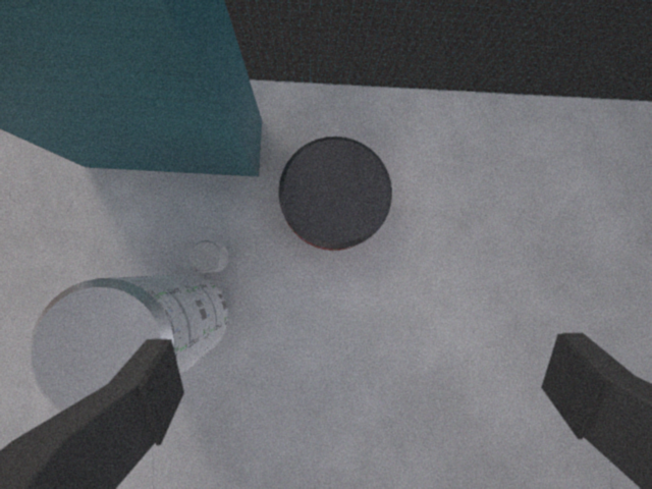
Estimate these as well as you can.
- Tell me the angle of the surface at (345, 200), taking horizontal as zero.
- 0°
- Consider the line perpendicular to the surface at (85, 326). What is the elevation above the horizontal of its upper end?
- 90°
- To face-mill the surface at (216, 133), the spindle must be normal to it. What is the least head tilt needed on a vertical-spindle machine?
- 90°
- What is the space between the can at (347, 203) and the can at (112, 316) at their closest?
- 74 mm
